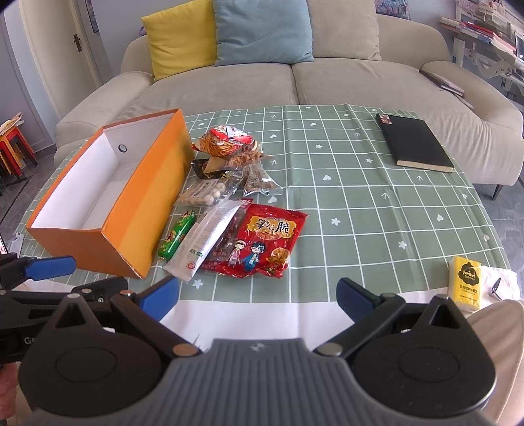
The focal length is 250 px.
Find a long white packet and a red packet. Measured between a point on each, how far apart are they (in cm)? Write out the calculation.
Long white packet: at (206, 242), depth: about 31.8 cm
Red packet: at (265, 242), depth: about 31.0 cm
Gap across the image: about 7.7 cm
Depth gap = 31.8 - 31.0 = 0.8 cm
Distance = sqrt(gap across the image^2 + depth gap^2) = sqrt(7.7^2 + 0.8^2) = 7.7 cm
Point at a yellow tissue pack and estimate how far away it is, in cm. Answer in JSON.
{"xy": [465, 283], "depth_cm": 22.7}
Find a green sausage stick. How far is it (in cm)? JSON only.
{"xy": [177, 236], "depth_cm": 34.3}
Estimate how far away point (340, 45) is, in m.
0.861
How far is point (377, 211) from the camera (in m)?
0.352
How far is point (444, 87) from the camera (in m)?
0.667
